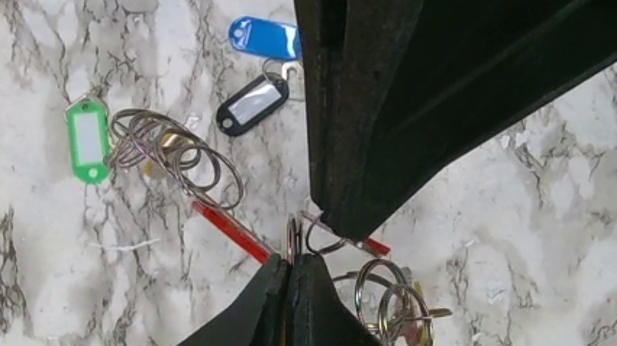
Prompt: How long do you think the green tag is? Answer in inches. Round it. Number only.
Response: 2

